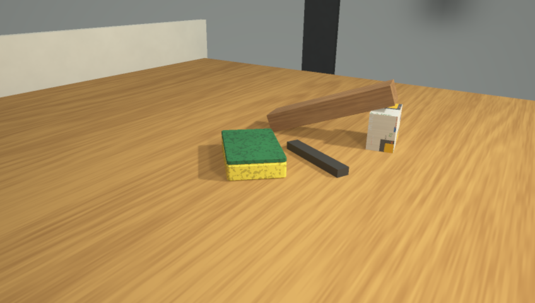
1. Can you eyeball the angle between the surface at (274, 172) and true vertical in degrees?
0
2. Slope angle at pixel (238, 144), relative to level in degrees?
0
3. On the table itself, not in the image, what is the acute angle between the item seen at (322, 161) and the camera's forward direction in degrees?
32
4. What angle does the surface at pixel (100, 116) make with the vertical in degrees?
90
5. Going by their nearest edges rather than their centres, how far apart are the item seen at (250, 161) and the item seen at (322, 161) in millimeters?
19
